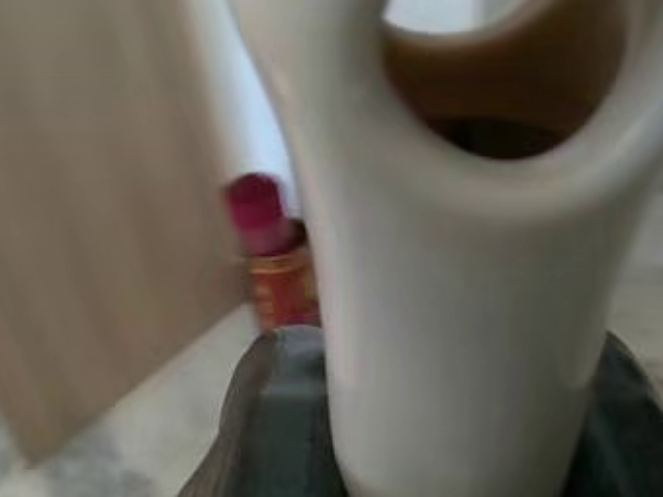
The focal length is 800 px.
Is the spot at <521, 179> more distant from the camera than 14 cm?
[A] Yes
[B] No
B
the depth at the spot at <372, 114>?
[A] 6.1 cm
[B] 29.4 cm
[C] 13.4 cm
A
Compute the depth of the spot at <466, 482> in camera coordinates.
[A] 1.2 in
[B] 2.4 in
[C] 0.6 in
B
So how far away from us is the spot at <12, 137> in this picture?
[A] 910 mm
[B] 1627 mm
A
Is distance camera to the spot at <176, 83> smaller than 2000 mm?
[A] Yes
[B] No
A
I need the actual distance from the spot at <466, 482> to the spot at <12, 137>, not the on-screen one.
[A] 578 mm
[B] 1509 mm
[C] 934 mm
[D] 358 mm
C
